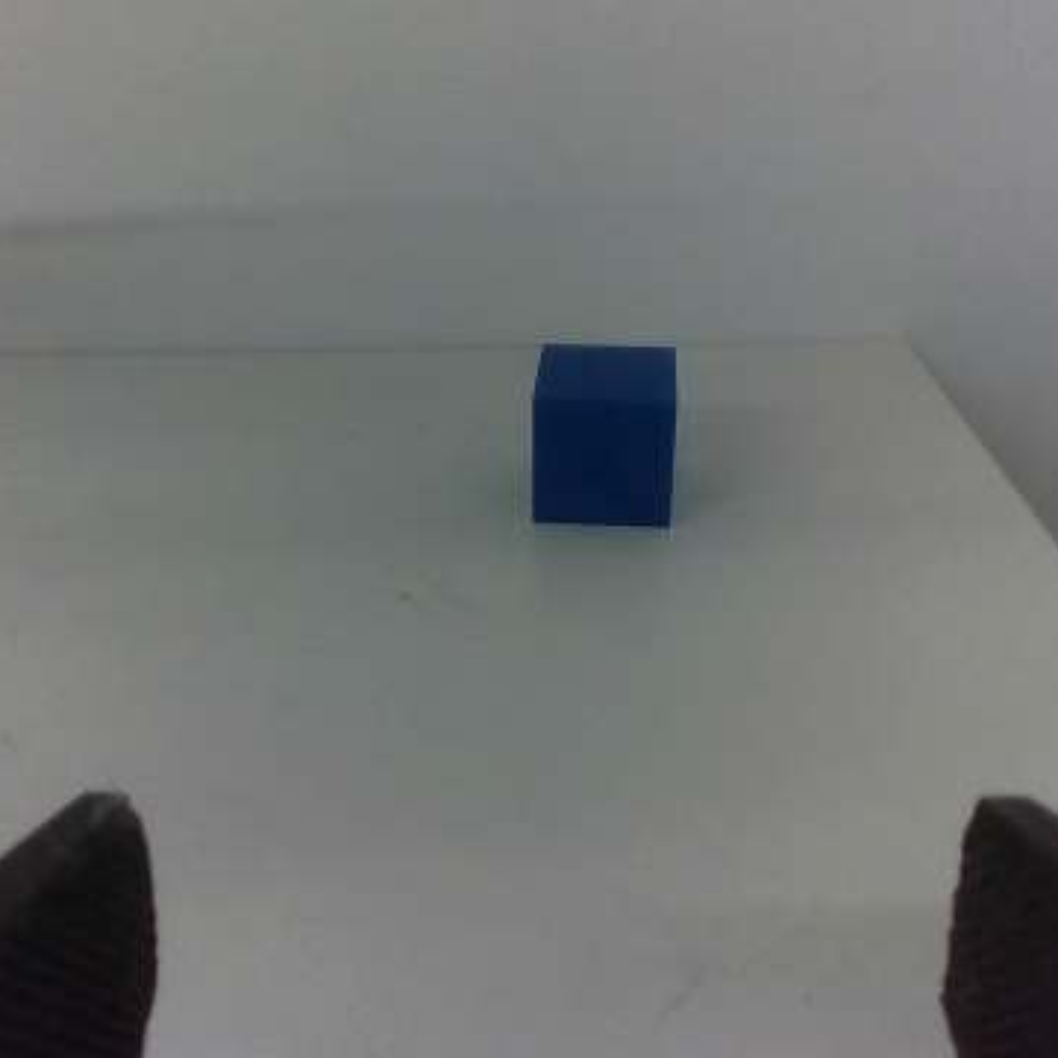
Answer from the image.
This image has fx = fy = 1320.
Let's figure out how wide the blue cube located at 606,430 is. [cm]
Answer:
4.9
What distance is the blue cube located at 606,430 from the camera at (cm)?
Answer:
46.6
